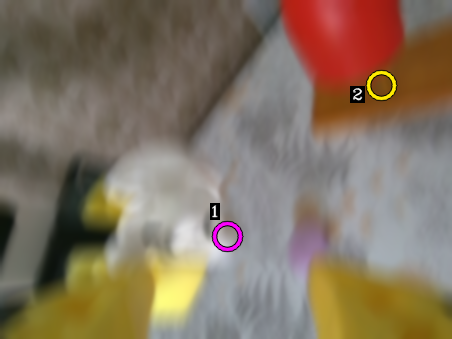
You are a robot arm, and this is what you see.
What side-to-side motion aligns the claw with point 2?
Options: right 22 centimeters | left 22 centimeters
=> right 22 centimeters
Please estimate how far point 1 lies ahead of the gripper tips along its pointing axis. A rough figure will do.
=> 1 centimeter
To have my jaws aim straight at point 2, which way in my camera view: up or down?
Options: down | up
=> up
